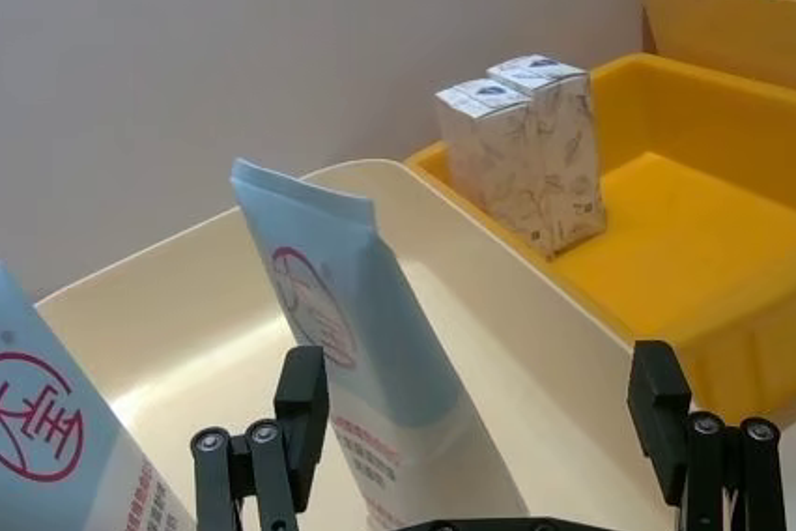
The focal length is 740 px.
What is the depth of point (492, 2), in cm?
45.8
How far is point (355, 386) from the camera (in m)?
0.198
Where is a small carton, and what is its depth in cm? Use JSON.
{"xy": [557, 86], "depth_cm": 39.0}
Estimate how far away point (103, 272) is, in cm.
41.9
